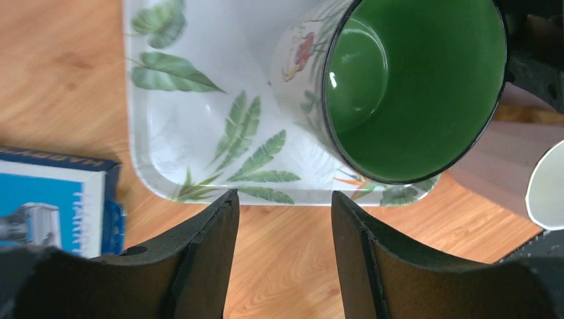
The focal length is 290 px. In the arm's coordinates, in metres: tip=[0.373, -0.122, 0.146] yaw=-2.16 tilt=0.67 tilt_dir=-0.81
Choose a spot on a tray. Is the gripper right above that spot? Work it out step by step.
Tray: pixel (216, 142)
Going straight down, the gripper lands at: (261, 147)
Error right in the picture ≈ -0.042 m
Error up in the picture ≈ 0.005 m
Picture right, in the arm's axes = (cos(yaw), sin(yaw)) = (cos(-2.16), sin(-2.16)) = (-0.556, -0.831)
Picture up, in the arm's axes = (-sin(yaw), cos(yaw)) = (0.831, -0.556)
Move = error right × picture right + error up × picture up = -0.042 × (-0.556, -0.831) + 0.005 × (0.831, -0.556) = (0.028, 0.032) m
Goal = tip + move = (0.373, -0.122) + (0.028, 0.032) = (0.401, -0.090) m
Length of the move = √(0.028² + 0.032²) = 0.043 m
Lined up (within 0.02 m)? 0.043 ≥ 0.02, so no
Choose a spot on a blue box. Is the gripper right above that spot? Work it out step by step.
Blue box: pixel (61, 212)
Going straight down, the gripper lands at: (261, 147)
Error right in the picture ≈ -0.166 m
Error up in the picture ≈ -0.045 m
Picture right, in the arm's axes = (cos(yaw), sin(yaw)) = (cos(-2.16), sin(-2.16)) = (-0.556, -0.831)
Picture up, in the arm's axes = (-sin(yaw), cos(yaw)) = (0.831, -0.556)
Move = error right × picture right + error up × picture up = -0.166 × (-0.556, -0.831) + (-0.045) × (0.831, -0.556) = (0.055, 0.163) m
Goal = tip + move = (0.373, -0.122) + (0.055, 0.163) = (0.428, 0.041) m
Length of the move = √(0.055² + 0.163²) = 0.172 m
Lined up (within 0.02 m)? 0.172 ≥ 0.02, so no
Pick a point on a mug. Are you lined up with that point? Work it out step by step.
Mug: pixel (386, 76)
Going straight down, the gripper lands at: (261, 147)
Error right in the picture ≈ 0.097 m
Error up in the picture ≈ 0.065 m
Picture right, in the arm's axes = (cos(yaw), sin(yaw)) = (cos(-2.16), sin(-2.16)) = (-0.556, -0.831)
Picture up, in the arm's axes = (-sin(yaw), cos(yaw)) = (0.831, -0.556)
Move = error right × picture right + error up × picture up = 0.097 × (-0.556, -0.831) + 0.065 × (0.831, -0.556) = (0.000, -0.117) m
Goal = tip + move = (0.373, -0.122) + (0.000, -0.117) = (0.373, -0.239) m
Length of the move = √(0.000² + (-0.117)²) = 0.117 m
Lined up (within 0.02 m)? 0.117 ≥ 0.02, so no
